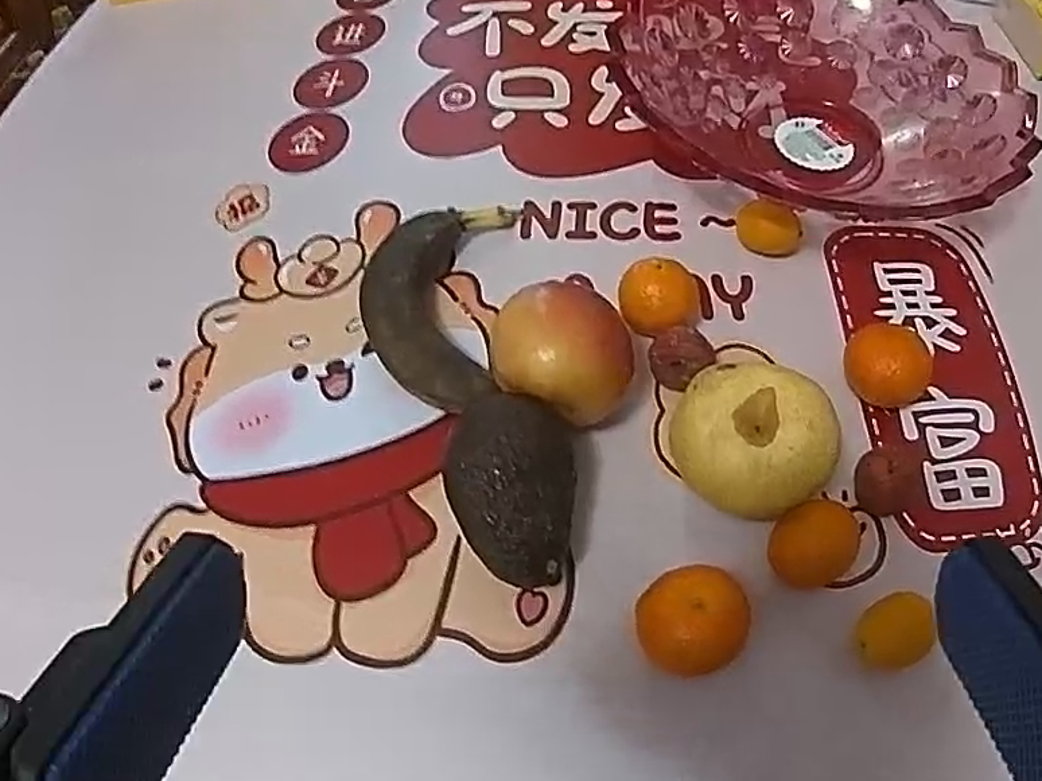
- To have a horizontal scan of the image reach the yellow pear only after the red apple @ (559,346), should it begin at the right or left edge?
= left
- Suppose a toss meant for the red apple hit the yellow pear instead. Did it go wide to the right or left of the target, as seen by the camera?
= right
